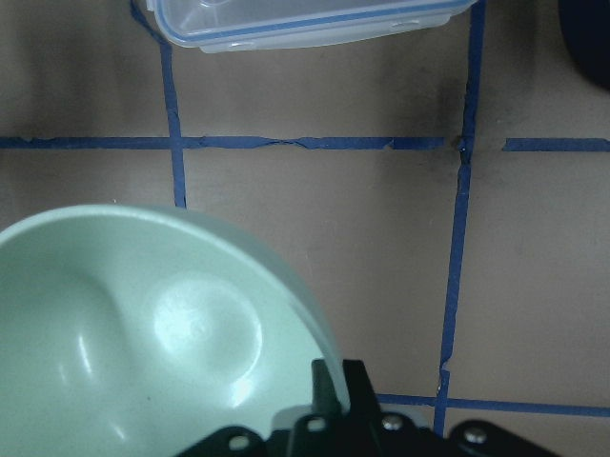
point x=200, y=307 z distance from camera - 8 in.
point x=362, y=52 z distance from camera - 13 in.
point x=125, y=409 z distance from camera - 7 in.
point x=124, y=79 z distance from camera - 14 in.
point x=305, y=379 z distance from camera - 7 in.
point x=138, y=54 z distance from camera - 14 in.
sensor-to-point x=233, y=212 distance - 15 in.
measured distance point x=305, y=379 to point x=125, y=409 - 3 in.
